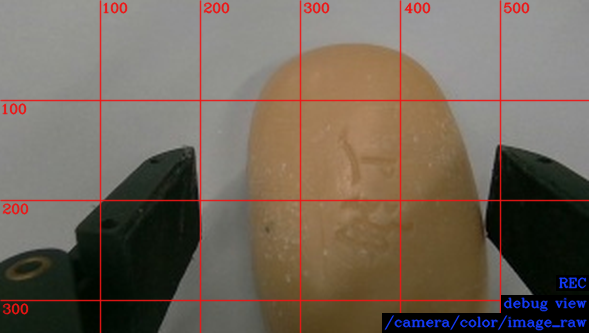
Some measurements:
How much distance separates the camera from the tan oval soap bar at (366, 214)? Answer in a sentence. The photo places the tan oval soap bar at (366, 214) at a depth of 9.4 cm.
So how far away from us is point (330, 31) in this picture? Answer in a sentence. Relative to the camera, point (330, 31) sits at a depth of 13.7 cm.
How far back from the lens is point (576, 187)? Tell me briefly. Point (576, 187) sits 7.5 cm from the camera.
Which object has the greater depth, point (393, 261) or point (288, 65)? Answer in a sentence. In terms of distance to the camera, between point (393, 261) and point (288, 65) the larger belongs to point (288, 65).
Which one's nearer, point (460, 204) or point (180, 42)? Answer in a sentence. Between point (460, 204) and point (180, 42), the one that comes first in depth is point (460, 204).
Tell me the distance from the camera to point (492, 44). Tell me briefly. Looking through the camera, point (492, 44) is about 13.5 cm away.
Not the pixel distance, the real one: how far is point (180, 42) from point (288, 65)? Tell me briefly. distance from point (180, 42) to point (288, 65) is roughly 4.5 cm
